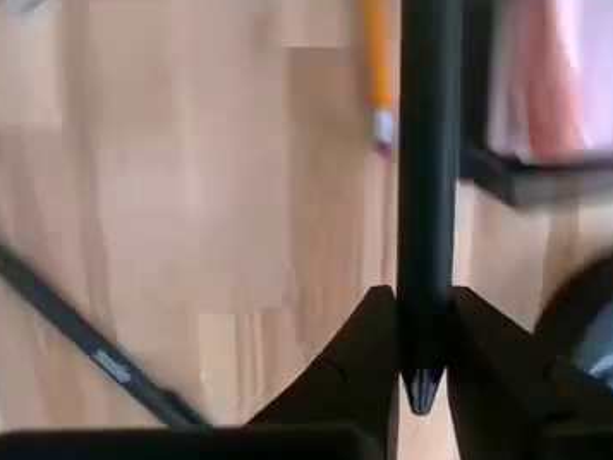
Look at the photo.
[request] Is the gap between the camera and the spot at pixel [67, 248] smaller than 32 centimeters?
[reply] Yes.
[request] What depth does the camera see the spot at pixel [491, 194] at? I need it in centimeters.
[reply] 25.8 centimeters.
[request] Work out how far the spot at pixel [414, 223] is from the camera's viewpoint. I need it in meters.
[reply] 0.096 meters.
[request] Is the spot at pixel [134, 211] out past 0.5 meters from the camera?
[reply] No.
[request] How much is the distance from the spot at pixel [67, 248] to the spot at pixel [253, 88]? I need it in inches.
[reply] 4.0 inches.
